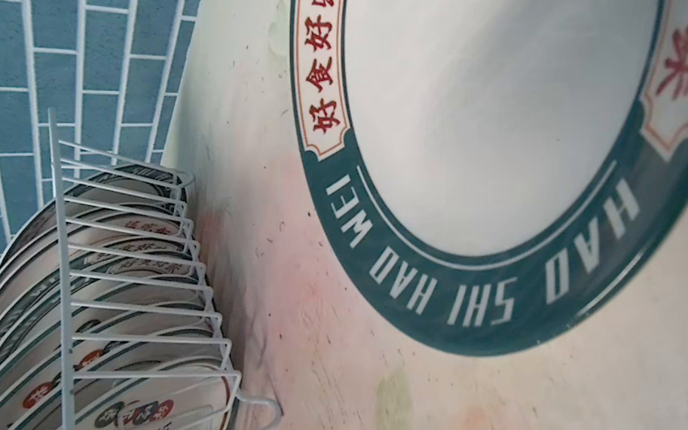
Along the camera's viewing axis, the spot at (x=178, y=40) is 58 centimetres out.
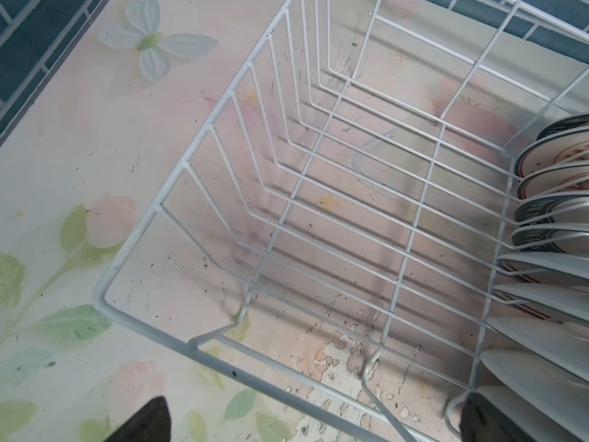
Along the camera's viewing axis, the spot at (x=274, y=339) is 24 centimetres out.
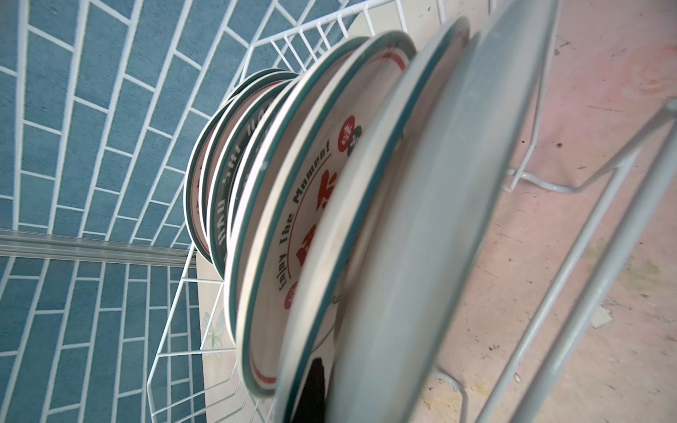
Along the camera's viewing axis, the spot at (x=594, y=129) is 16 centimetres out.
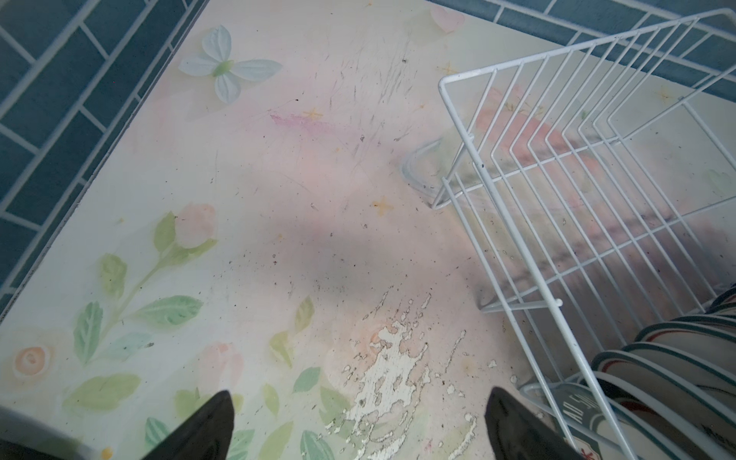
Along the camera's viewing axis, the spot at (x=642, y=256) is 30 centimetres out.
